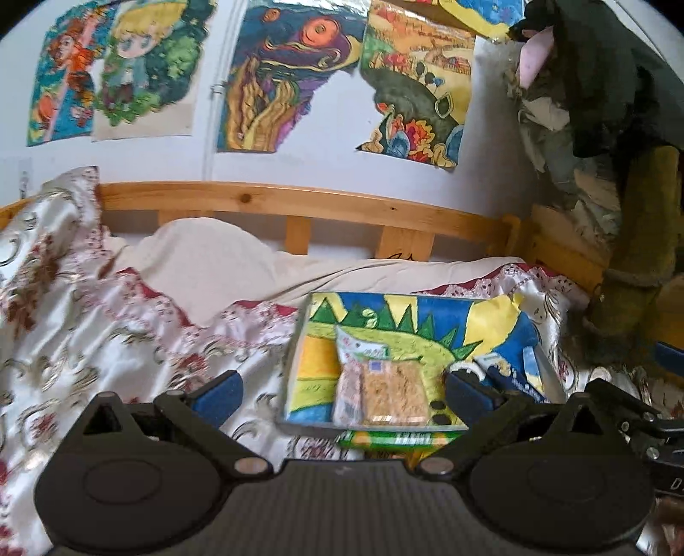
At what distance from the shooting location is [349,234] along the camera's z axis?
2.086ft

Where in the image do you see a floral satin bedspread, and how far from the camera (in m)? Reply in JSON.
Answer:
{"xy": [86, 325], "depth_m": 0.313}

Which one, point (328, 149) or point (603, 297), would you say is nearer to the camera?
point (603, 297)

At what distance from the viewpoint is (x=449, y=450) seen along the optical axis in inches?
2.58

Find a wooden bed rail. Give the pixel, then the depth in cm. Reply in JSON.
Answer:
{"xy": [278, 201], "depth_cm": 56.5}

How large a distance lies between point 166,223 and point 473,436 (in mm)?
627

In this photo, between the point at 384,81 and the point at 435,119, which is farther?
the point at 435,119

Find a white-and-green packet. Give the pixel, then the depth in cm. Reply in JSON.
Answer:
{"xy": [355, 355], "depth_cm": 41.9}

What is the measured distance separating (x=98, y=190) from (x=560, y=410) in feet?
2.33

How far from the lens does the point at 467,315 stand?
0.50m

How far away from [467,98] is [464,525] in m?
0.77

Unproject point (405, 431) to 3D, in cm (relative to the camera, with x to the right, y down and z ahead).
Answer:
(6.2, 13.6, 29.8)

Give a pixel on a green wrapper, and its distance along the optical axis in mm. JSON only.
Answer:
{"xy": [402, 439], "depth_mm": 292}

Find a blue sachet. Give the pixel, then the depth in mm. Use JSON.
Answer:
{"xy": [509, 377], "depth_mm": 371}

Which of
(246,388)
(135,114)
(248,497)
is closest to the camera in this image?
(248,497)

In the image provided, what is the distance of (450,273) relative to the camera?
1.942 ft

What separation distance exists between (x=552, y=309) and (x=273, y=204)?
20.45 inches

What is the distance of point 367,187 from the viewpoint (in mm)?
649

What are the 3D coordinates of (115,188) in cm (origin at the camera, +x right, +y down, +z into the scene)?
(-45.9, -21.8, 48.5)

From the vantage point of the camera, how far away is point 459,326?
0.49 m

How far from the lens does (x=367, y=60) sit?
518 mm

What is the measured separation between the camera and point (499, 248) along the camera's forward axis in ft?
2.28

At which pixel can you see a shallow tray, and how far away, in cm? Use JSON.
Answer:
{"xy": [295, 355], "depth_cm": 40.5}
